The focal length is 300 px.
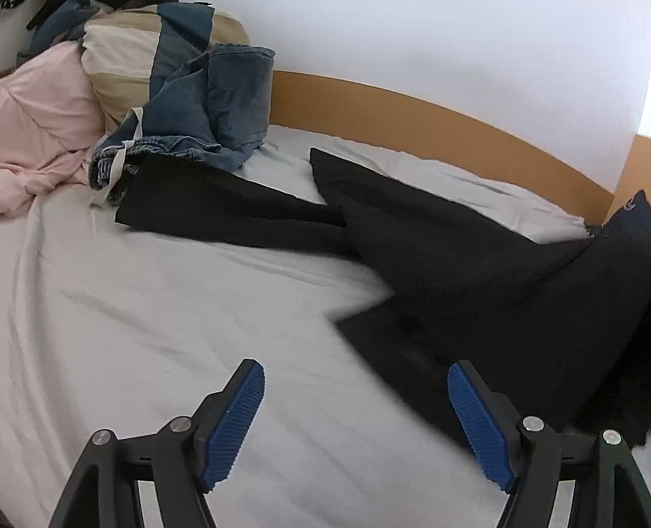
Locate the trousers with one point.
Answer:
(474, 279)

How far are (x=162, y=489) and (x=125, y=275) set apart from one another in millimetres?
233

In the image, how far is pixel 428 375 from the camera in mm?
191

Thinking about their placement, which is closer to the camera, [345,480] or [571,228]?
[345,480]

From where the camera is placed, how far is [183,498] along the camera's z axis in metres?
0.043

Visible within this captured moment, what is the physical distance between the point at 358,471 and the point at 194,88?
659mm

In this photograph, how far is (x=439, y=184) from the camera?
29.43 inches

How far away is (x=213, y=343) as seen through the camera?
0.616 ft

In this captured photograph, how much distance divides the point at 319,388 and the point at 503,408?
12.2cm

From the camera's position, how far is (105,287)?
20.7 cm

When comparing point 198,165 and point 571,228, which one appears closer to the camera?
point 198,165

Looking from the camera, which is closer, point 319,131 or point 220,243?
point 220,243

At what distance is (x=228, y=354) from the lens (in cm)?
18.2

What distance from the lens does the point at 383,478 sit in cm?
12.6

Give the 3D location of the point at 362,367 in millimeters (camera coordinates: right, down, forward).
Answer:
(24, 70, 193)

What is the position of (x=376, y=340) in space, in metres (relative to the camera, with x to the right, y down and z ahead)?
(0.038, 0.057, 0.217)

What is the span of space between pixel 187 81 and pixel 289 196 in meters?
0.404

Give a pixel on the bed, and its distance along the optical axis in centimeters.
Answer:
[156,318], 19.4 centimeters

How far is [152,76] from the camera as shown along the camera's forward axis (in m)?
0.428
